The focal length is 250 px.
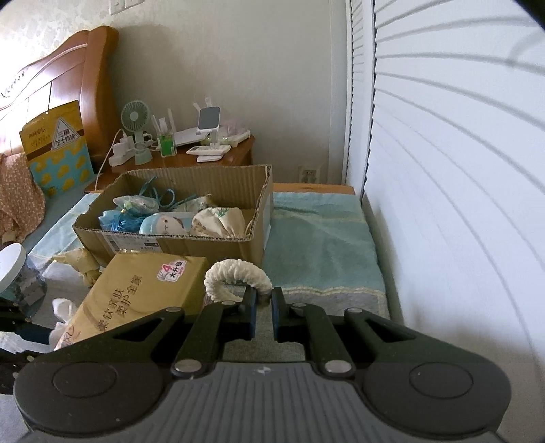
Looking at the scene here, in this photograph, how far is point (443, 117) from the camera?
0.460 feet

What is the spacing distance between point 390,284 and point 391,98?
222 mm

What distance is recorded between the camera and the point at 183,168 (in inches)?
13.06

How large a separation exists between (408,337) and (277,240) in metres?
0.241

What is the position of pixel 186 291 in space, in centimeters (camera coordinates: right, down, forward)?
(-5.6, 4.2, 17.8)

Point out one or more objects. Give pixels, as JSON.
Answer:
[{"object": "cream fabric ring", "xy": [235, 272]}]

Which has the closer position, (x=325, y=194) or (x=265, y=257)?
(x=265, y=257)

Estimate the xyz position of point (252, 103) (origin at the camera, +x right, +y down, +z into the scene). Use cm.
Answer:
(-4.1, -47.1, 83.3)

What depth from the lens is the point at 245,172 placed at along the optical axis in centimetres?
31.8

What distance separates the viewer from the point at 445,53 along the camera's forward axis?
11.2 centimetres

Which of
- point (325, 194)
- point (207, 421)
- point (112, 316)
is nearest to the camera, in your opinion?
point (207, 421)

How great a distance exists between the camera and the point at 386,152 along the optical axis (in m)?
0.295

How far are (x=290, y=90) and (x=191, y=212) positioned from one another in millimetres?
680

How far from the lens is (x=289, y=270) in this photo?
262 mm

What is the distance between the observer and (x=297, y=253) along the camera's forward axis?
281mm

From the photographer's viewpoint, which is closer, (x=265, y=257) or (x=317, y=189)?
(x=265, y=257)

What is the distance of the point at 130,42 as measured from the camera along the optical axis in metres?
0.697

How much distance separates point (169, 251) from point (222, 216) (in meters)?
0.066
